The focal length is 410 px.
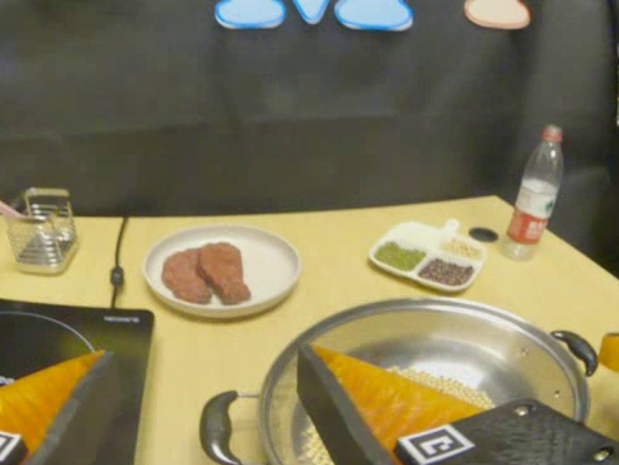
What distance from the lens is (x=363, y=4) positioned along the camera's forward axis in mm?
635

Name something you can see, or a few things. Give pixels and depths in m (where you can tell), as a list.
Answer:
- pot [458,341]: 0.404 m
- water bottle [534,193]
- small wire holder [44,227]
- cooktop [3,347]: 0.300 m

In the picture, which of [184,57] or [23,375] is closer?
[23,375]

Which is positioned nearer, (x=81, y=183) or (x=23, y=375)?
(x=23, y=375)

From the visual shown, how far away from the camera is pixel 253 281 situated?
1.847ft

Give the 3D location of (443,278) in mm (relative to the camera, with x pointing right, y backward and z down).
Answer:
(193, -557, 80)

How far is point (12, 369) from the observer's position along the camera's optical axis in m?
0.280

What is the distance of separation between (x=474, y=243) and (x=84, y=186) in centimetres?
70.7

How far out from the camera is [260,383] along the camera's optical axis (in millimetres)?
407

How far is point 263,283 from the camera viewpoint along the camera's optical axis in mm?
561

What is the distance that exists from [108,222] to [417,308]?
0.563 meters

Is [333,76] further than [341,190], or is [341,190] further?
[341,190]

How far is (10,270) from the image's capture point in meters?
0.501

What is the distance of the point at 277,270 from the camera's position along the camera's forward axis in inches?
23.07

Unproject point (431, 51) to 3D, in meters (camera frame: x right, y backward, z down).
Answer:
(0.261, -0.708, -0.386)

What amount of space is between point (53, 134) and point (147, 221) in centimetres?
25.6

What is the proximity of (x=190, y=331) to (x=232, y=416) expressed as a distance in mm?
144

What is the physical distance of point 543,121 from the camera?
835 millimetres
